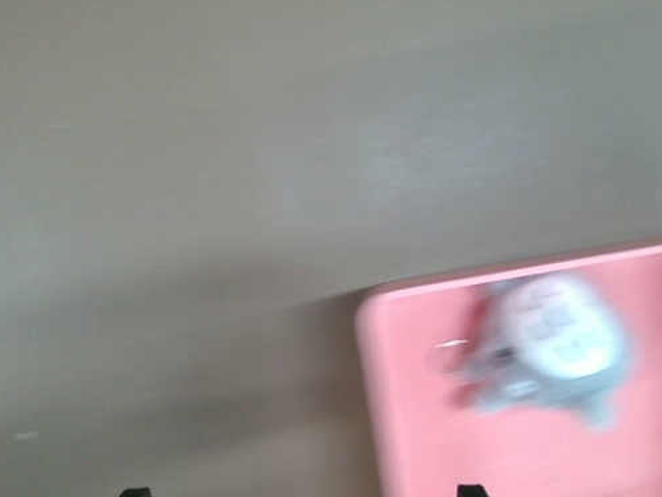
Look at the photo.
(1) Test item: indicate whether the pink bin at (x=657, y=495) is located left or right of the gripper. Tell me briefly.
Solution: For the pink bin, it's right.
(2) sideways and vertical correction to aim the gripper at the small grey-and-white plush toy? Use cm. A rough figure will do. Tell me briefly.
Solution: 14 centimeters to the right and 2 centimeters up, roughly.
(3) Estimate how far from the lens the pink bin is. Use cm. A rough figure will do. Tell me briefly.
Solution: The depth is 40 centimeters.
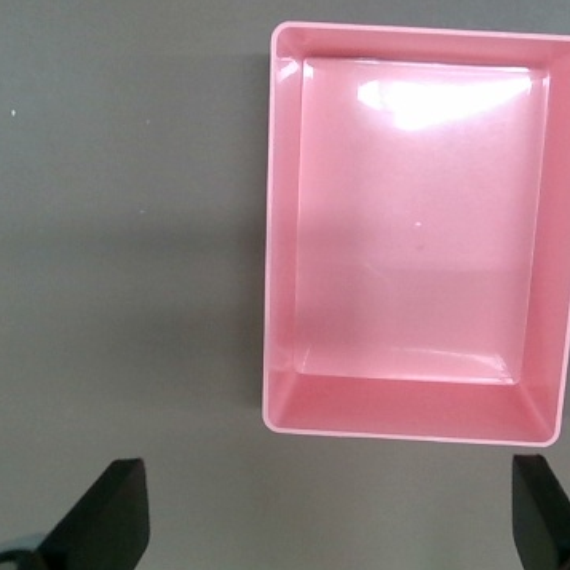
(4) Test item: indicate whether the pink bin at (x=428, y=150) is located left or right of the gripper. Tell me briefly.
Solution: For the pink bin, it's right.
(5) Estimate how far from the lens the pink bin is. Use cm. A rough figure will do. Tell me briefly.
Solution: The depth is 56 centimeters.
